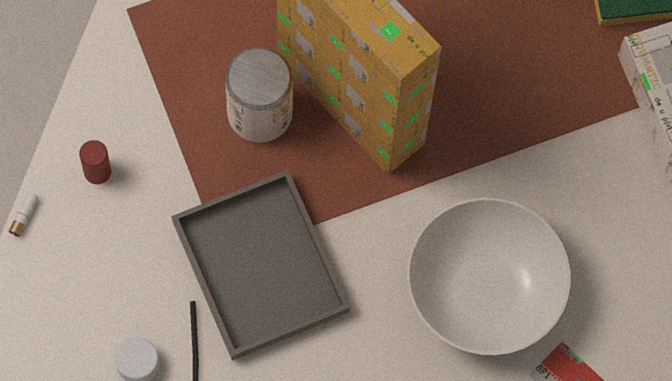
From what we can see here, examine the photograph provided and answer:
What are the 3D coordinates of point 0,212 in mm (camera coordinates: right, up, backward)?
(-486, -32, -3226)

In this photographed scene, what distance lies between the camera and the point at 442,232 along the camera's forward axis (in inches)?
97.06

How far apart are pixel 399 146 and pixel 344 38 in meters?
0.192

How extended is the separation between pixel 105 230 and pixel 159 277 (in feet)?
0.269

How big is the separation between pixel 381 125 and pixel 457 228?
0.156 meters

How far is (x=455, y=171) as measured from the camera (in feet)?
8.260

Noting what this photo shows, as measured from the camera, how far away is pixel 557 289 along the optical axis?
8.011 ft

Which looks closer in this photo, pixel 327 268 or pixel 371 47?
pixel 371 47

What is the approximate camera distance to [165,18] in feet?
8.433

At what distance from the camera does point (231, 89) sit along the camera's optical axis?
2.426 meters

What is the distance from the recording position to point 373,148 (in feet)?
8.160

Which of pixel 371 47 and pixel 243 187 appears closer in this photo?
pixel 371 47

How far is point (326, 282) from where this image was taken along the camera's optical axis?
2468 mm

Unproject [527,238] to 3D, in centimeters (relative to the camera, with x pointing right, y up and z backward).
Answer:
(21.2, -5.3, -247.1)

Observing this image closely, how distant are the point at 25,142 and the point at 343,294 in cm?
95.6

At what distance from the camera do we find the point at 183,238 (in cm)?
246.2

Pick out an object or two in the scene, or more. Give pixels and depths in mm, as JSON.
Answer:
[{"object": "box", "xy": [364, 69], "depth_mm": 2319}]
